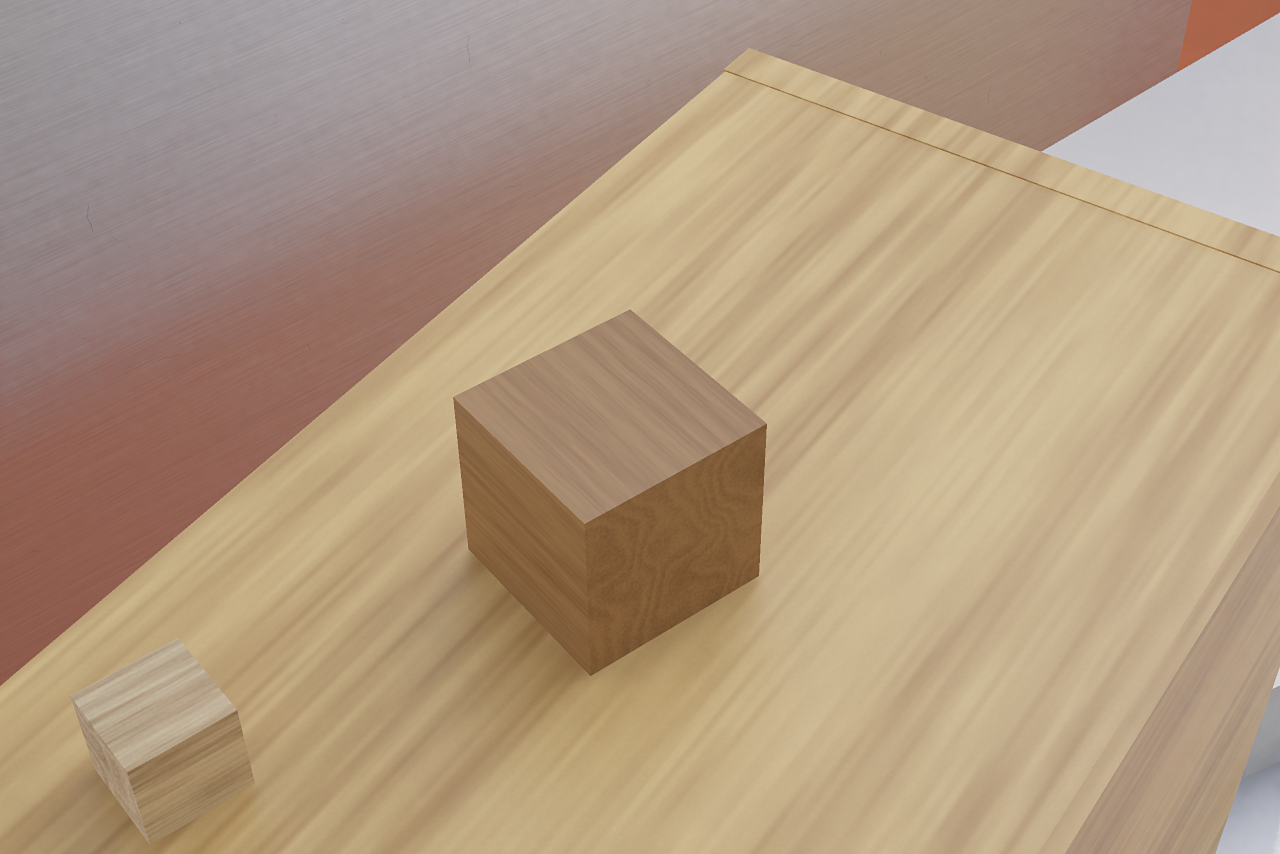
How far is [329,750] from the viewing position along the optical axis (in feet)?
1.228

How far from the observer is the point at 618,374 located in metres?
0.387

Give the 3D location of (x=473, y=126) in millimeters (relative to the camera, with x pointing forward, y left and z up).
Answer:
(943, 82, 148)

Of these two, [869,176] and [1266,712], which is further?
[1266,712]

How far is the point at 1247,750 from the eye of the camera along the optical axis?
1.921 ft

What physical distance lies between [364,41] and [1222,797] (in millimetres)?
507

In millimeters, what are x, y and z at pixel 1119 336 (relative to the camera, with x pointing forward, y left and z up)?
(463, -116, 22)

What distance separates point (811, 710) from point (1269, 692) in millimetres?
246

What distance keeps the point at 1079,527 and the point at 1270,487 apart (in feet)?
0.151

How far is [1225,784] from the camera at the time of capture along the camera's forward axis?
56.9 cm

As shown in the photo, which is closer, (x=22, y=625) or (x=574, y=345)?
(x=574, y=345)

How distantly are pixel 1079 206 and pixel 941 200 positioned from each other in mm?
36

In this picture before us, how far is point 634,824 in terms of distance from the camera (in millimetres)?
361

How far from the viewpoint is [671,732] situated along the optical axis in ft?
1.236

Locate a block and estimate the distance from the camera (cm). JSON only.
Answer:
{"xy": [164, 739], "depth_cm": 34.8}

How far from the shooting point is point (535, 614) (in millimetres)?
397

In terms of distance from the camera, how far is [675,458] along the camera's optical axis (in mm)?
369
